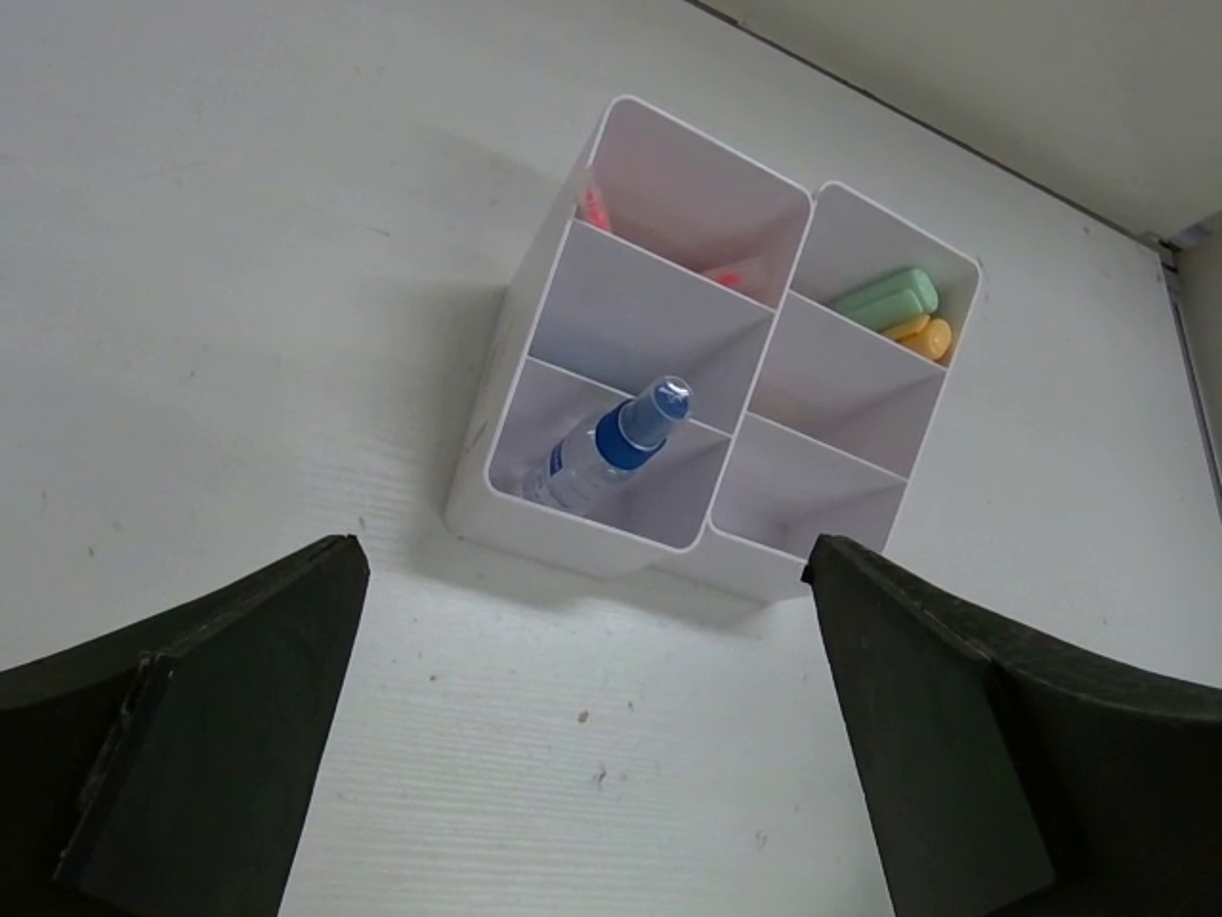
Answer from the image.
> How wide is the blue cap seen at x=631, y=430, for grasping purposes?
1.9 cm
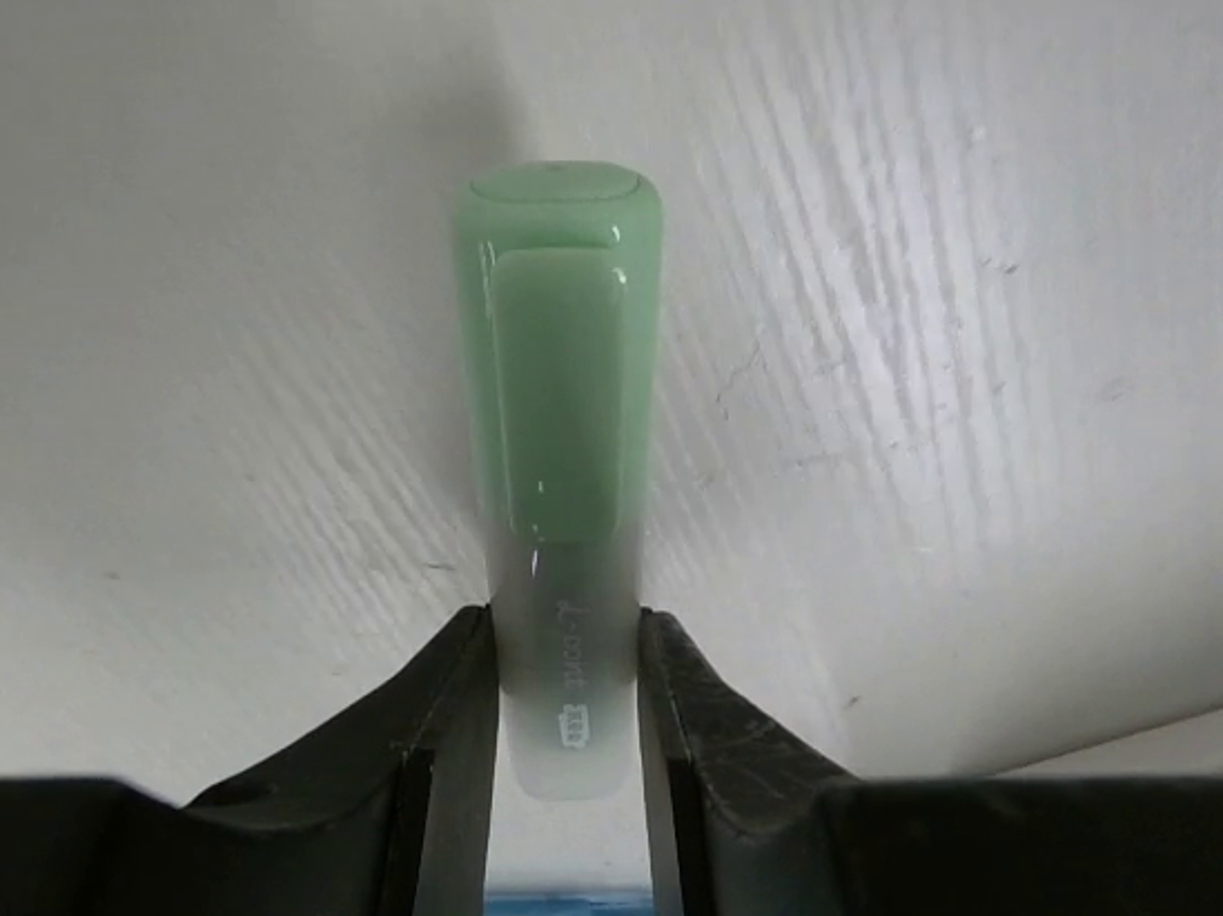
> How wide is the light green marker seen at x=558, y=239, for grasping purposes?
2.2 cm
